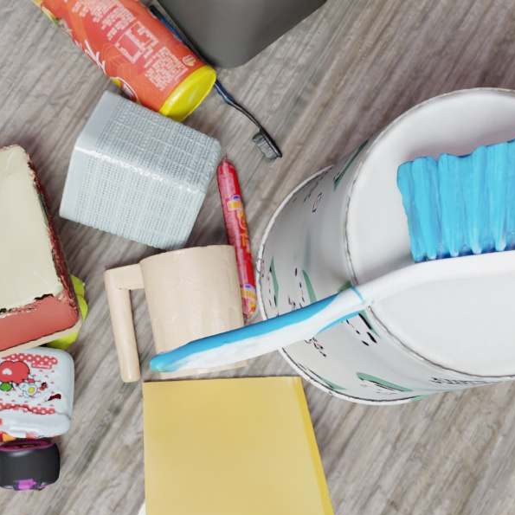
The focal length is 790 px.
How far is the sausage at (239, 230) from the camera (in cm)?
72.2
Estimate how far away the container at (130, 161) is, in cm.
67.8
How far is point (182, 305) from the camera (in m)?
0.65
